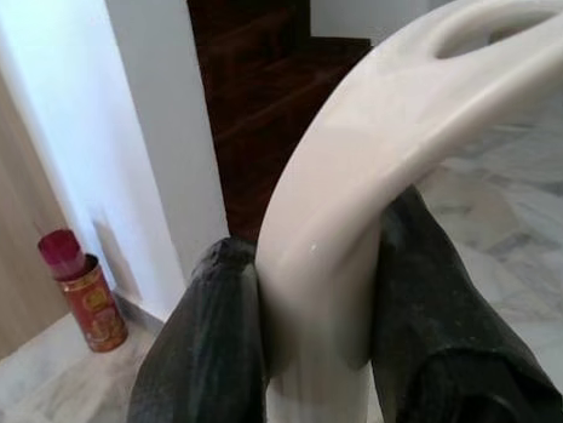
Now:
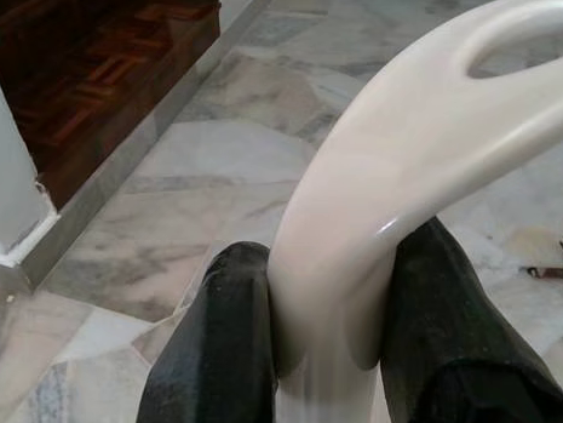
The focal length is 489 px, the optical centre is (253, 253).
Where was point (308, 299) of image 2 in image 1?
moved
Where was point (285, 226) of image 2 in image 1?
moved
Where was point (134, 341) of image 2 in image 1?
out of view
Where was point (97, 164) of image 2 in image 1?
hidden
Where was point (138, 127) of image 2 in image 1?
hidden
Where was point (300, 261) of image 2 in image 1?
moved
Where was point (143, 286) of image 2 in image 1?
hidden
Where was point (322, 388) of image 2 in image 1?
on the gripper
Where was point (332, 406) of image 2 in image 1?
on the gripper
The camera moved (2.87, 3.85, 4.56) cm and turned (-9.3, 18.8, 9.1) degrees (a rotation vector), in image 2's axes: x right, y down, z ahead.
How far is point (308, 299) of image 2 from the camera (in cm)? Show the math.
In image 1: it moved, so can't triangulate
Depth by eye ~ 7.1 cm
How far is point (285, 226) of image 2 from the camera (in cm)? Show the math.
In image 1: it moved, so can't triangulate
Depth by eye ~ 7.7 cm
